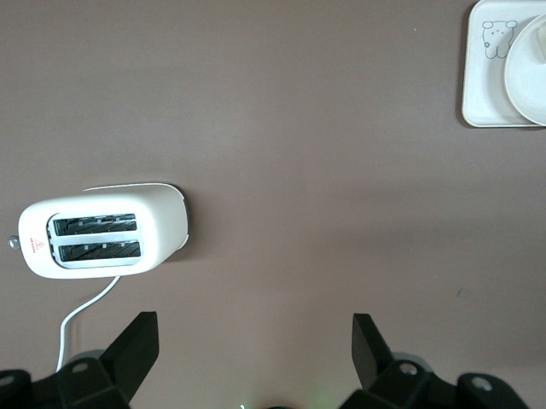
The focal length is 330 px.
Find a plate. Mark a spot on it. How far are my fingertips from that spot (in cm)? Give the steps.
Where the fingertips would meet: at (254, 333), depth ≈ 16.4 cm
Plate: at (525, 60), depth ≈ 59.0 cm
Ahead = object depth − fingertip depth = 59.0 − 16.4 = 42.6 cm
Right of the fingertips ≈ 46.0 cm
Down from the fingertips ≈ -32.9 cm
Straight-line distance = √(ahead² + right² + down²) = √(42.6² + 46.0² + (-32.9)²) = 70.8 cm
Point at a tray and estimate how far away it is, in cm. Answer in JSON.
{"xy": [488, 108], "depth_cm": 60.3}
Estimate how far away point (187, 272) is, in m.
0.671
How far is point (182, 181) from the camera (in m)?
0.642
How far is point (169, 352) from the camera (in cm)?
70.0
